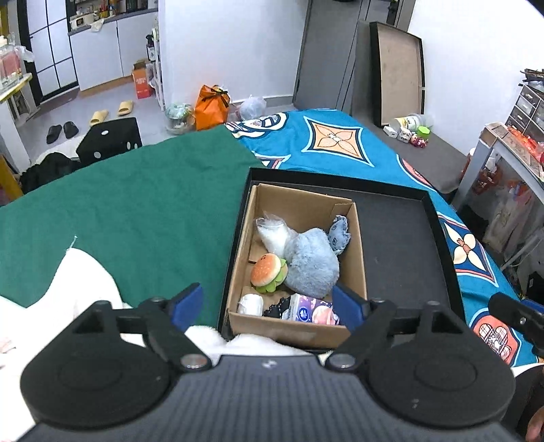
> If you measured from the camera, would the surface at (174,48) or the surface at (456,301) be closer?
the surface at (456,301)
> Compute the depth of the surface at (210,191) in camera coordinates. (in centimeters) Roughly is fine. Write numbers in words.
forty-seven centimetres
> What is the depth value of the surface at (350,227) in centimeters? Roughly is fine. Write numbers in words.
thirty-three centimetres
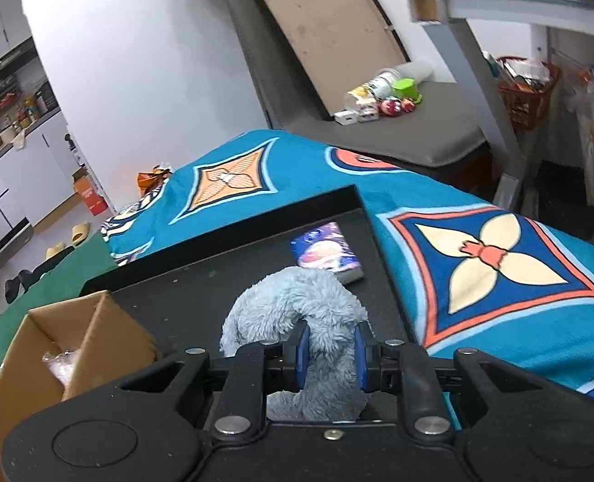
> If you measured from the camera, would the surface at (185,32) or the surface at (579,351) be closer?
the surface at (579,351)
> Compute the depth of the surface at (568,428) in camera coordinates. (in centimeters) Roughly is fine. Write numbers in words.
four centimetres
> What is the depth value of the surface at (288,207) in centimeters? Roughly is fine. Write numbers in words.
thirty-six centimetres
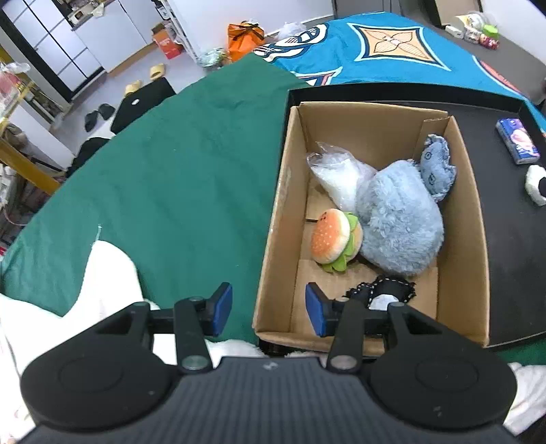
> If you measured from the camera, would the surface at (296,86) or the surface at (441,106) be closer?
the surface at (441,106)
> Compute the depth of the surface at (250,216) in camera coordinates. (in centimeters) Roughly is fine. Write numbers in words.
twenty-eight centimetres
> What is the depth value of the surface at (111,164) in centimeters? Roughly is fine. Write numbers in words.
forty centimetres
